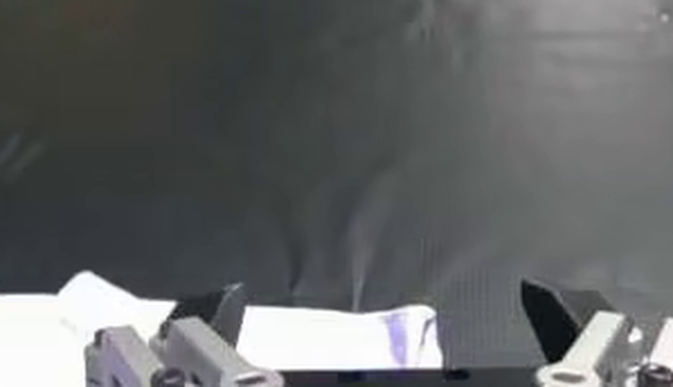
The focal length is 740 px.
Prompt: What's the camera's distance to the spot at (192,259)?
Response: about 13.3 in

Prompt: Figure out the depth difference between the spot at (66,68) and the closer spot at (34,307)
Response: about 6.2 in

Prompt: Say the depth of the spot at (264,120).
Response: about 16.1 in

